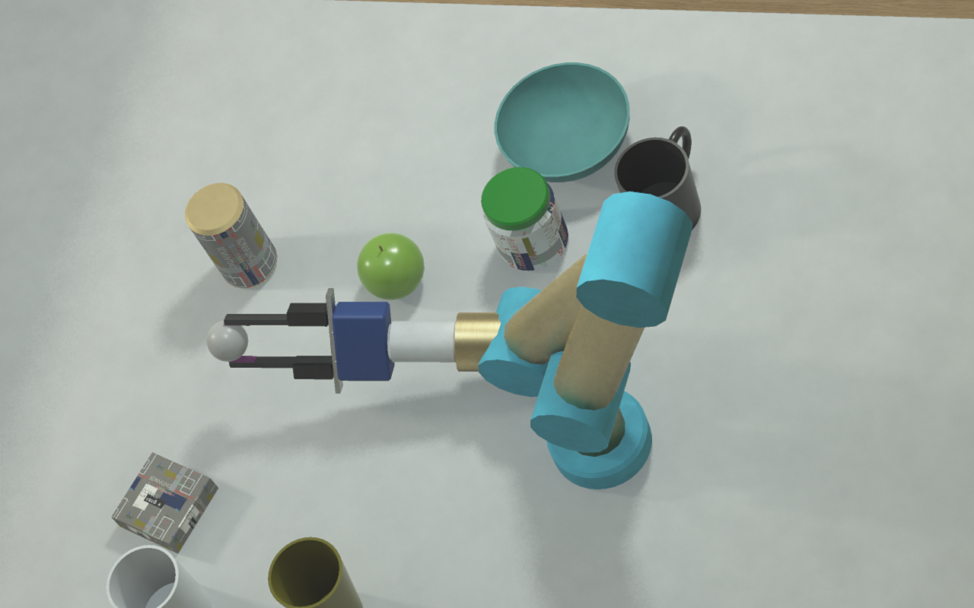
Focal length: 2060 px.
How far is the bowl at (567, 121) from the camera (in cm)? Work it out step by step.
Physical size ~ 14.0 cm
Opposite edges: (507, 94), (620, 146)
Size in the image = sqrt((620 - 507)**2 + (146 - 94)**2) = 124 px
Distance = focal length * physical size / size in the image = 2060 * 14.0 / 124 = 232.6 cm
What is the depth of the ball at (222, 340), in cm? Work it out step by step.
Physical size ~ 4.2 cm
Opposite edges: (207, 336), (246, 347)
Size in the image = sqrt((246 - 207)**2 + (347 - 336)**2) = 41 px
Distance = focal length * physical size / size in the image = 2060 * 4.2 / 41 = 211.0 cm
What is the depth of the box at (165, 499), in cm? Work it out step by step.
Physical size ~ 8.5 cm
Opposite edges: (143, 537), (186, 467)
Size in the image = sqrt((186 - 143)**2 + (537 - 467)**2) = 82 px
Distance = focal length * physical size / size in the image = 2060 * 8.5 / 82 = 213.5 cm
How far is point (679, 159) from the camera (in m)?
2.161
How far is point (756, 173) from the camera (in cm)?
220.0
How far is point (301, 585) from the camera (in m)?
2.033
